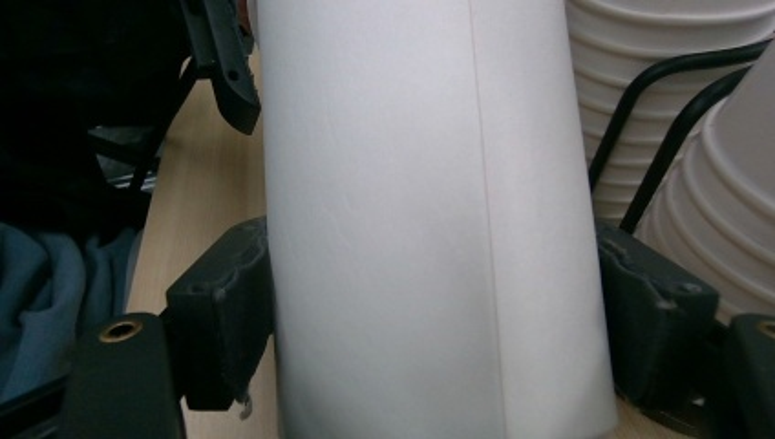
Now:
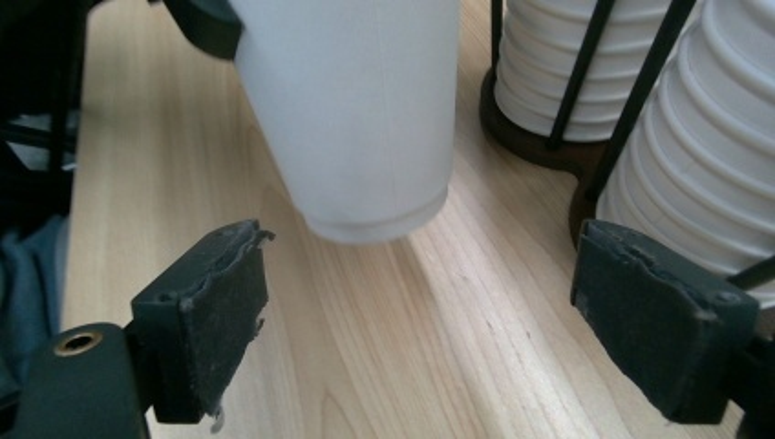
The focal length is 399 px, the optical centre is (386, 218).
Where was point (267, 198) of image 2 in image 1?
hidden
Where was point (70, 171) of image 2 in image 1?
[148, 192]
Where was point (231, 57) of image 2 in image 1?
moved
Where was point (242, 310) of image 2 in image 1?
on the gripper
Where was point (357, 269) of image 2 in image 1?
hidden
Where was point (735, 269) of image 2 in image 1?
hidden
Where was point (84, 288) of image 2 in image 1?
[146, 296]
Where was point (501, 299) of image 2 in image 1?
hidden
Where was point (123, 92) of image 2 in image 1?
[202, 131]
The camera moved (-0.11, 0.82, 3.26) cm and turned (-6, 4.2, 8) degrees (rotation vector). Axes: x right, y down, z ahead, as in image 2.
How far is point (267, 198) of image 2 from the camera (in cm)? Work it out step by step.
Same point in image 1: hidden, so can't triangulate
Depth ≈ 24.1 cm
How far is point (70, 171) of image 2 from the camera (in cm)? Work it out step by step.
Same point in image 1: (148, 192)
Lens distortion: small
Corrected for the turn = (148, 192) rotated by (6, -4.2, -8) degrees = (100, 185)
Parallax in x = 100 − 70 = 30 px
Pixels from centre = 100 − 386 = -286 px
Depth = (focal length × move right − pixels from centre × move ahead) / parallax = (399 × (-0.11) − (-286) × 3.26) / 30 = (-43.89 − (-932.36)) / 30 = 888.47 / 30 = 29.6 cm
